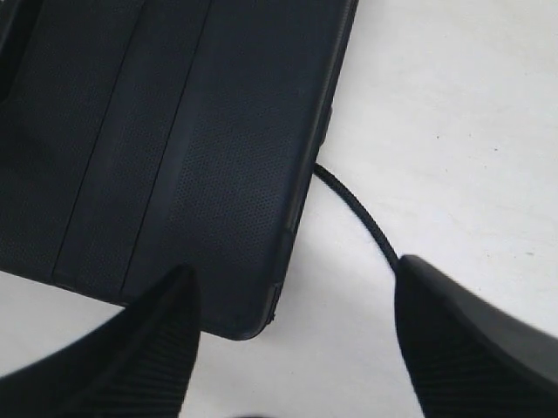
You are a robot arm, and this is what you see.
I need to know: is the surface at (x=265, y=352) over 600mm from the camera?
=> No
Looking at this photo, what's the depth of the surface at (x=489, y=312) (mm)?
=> Around 84mm.
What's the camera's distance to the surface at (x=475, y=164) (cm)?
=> 28.4cm or so.
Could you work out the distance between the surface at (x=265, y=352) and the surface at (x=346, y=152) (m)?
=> I get 0.142m.
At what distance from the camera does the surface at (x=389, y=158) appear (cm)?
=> About 28.9cm from the camera.
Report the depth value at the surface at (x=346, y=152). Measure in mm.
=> 292mm, roughly.
